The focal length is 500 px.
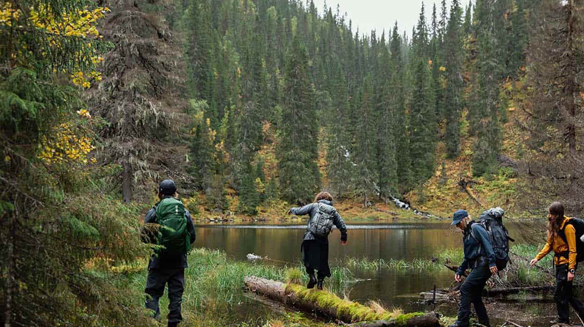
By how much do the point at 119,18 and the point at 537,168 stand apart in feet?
51.8

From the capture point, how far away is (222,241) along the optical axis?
32700mm

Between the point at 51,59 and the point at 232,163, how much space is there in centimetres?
6566

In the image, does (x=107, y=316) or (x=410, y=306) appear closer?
(x=107, y=316)

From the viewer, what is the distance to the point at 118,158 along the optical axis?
58.3 ft

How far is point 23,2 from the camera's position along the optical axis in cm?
385

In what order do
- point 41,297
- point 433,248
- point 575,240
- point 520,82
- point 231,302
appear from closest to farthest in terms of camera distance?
point 41,297 < point 575,240 < point 231,302 < point 433,248 < point 520,82

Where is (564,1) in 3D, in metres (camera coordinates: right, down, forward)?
(11.17, -6.64, 20.23)

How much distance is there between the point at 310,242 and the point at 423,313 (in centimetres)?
311

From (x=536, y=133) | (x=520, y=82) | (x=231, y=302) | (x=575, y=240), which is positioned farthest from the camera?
(x=520, y=82)

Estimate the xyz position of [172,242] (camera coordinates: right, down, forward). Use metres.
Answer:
(-1.67, 1.12, 7.06)

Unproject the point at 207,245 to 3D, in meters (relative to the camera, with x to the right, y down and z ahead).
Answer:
(-4.99, 4.92, 29.90)

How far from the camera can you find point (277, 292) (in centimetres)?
1108

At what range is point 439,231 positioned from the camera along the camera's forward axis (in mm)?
41608

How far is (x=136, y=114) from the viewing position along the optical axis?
17652mm

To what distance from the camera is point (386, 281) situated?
610 inches

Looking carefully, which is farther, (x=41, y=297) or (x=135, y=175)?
(x=135, y=175)

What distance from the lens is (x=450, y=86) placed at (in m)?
75.9

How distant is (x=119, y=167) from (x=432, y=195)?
64.6 metres

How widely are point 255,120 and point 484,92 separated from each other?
108 ft

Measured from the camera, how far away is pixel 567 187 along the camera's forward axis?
602 inches

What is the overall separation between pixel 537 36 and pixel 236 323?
19724 millimetres

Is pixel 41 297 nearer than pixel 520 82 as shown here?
Yes
